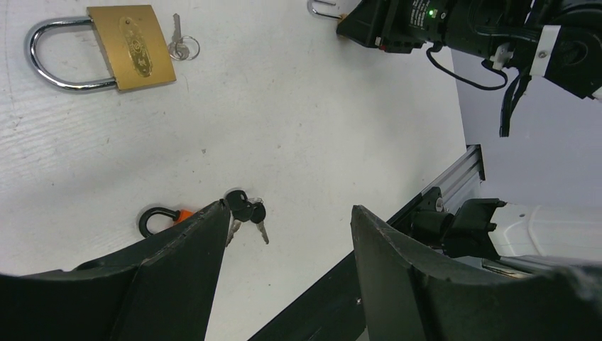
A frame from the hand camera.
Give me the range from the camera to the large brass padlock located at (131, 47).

about 25.7 cm

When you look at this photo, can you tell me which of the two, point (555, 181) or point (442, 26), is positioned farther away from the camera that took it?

point (555, 181)

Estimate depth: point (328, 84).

about 42.2 cm

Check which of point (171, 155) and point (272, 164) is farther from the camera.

point (272, 164)

